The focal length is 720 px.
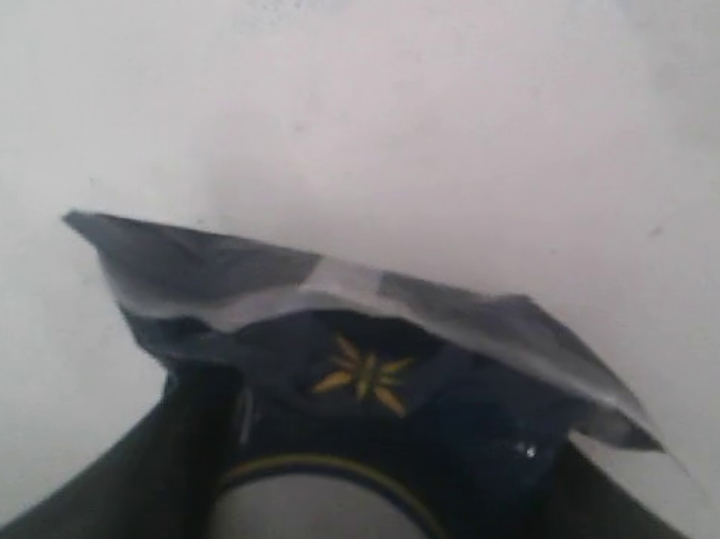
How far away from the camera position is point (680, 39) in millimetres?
110

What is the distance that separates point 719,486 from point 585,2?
77 mm

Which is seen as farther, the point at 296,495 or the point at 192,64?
the point at 192,64

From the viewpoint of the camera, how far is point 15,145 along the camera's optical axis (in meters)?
0.124

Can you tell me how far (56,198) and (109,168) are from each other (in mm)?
11

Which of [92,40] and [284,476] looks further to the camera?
[92,40]

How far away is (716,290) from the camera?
0.367 ft

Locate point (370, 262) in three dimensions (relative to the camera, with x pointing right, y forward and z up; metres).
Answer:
(0.002, 0.117, 0.001)

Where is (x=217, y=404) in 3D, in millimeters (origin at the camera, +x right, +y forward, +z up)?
(-21, 106, -19)

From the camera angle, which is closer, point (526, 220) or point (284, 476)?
point (284, 476)

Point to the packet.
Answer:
[371,307]

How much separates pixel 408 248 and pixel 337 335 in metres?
0.029

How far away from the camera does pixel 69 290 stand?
12.5cm

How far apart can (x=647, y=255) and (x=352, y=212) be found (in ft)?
0.151

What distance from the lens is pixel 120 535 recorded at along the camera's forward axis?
74 millimetres

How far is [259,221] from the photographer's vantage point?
11.9 cm

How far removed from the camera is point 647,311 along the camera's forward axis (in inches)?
4.46

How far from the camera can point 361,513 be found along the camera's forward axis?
0.290 feet
